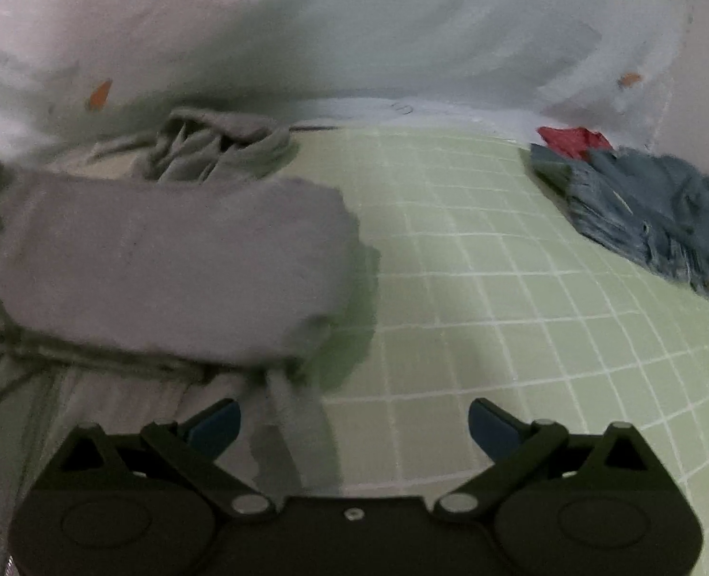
the crumpled denim garment at (646, 212) to the green checked bed sheet at (493, 288) straight line: 28.9 cm
lens-to-green checked bed sheet at (493, 288) distance: 24.2 cm
sensor-to-surface at (424, 387) distance: 18.5 cm
depth at the red cloth at (572, 140): 46.8 cm
